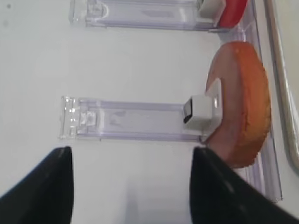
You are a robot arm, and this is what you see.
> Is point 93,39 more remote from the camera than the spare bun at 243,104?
Yep.
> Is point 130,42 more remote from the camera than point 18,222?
Yep.
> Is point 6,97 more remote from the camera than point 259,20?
Nope.
